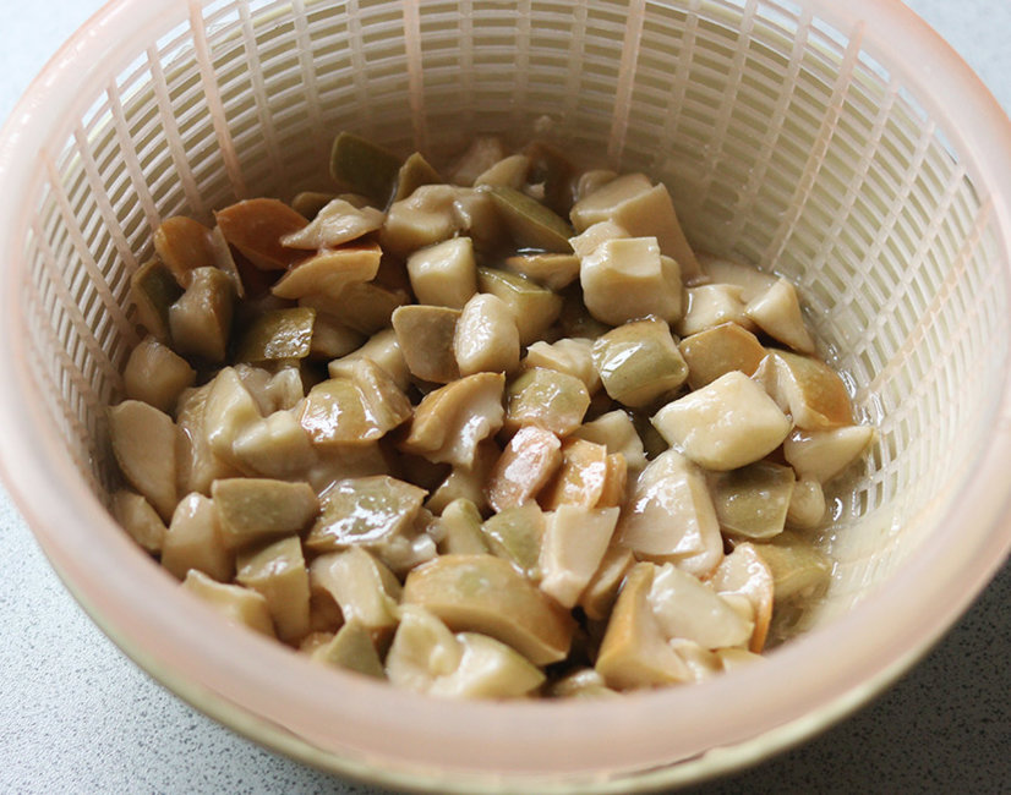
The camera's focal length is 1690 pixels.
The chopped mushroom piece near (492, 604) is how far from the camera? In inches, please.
The chopped mushroom piece near (492, 604) sits about 13.1 in away.
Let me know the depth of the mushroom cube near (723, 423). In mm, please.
Roughly 369 mm.
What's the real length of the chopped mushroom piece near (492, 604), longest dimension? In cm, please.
I'd guess 3.4 cm.
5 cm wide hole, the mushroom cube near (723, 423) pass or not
Yep.
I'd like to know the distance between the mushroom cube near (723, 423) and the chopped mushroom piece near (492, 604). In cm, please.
Straight line: 7.1 cm.
